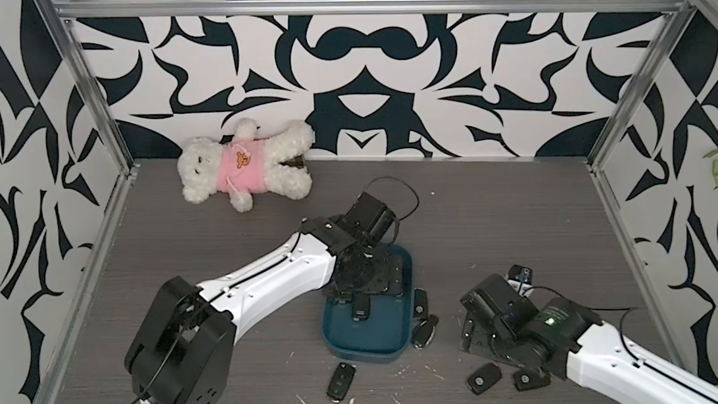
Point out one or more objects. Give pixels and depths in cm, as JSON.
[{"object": "white plush bear pink shirt", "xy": [242, 167], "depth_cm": 110.1}, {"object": "black key beside box", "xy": [425, 328], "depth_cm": 94.6}, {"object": "black car key", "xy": [522, 379], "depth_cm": 87.3}, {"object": "black key below box", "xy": [340, 381], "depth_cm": 86.8}]
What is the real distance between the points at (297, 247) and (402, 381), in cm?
41.8
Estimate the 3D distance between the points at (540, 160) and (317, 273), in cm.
86.5
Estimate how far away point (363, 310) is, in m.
0.951
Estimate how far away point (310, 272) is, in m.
0.588
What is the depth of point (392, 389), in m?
0.879
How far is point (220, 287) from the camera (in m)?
0.517
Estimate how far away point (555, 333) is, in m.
0.560
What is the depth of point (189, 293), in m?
0.499
